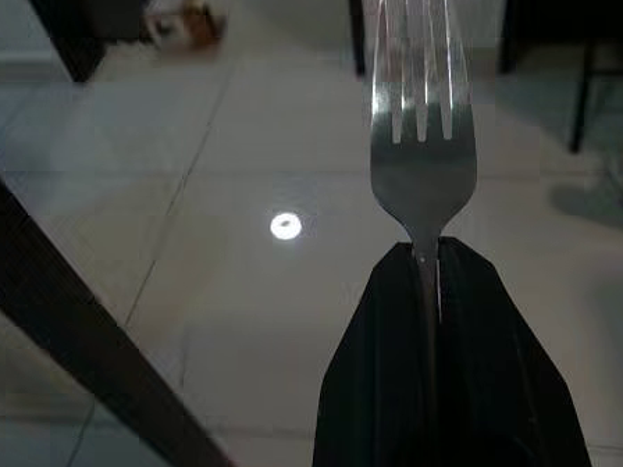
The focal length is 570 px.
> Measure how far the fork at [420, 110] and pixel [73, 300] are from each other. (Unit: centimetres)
roughly 44.2 cm
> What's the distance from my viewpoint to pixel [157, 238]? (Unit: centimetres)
roughly 124.2 cm
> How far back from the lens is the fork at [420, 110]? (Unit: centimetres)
roughly 12.4 cm
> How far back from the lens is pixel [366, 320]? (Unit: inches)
roughly 3.2 in
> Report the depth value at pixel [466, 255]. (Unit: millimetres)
roughly 94 mm
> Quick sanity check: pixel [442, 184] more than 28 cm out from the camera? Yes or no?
no
